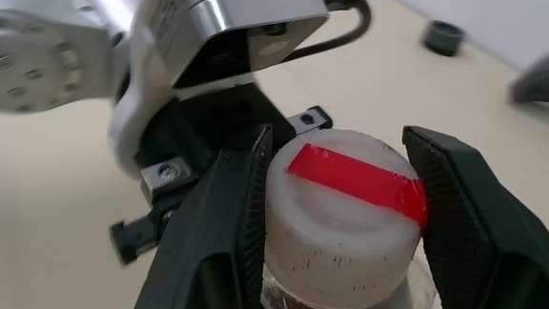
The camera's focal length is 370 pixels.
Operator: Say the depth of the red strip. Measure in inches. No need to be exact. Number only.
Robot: 3
